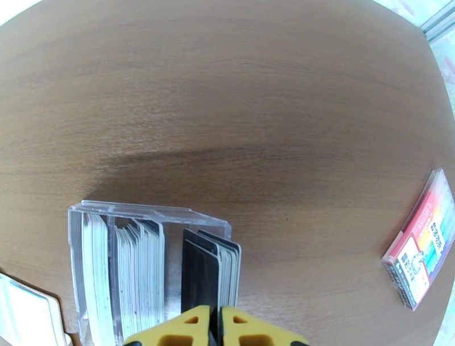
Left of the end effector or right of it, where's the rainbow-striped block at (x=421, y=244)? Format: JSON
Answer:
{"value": "right"}
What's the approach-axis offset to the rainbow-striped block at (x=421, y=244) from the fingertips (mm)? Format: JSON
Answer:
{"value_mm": 68}
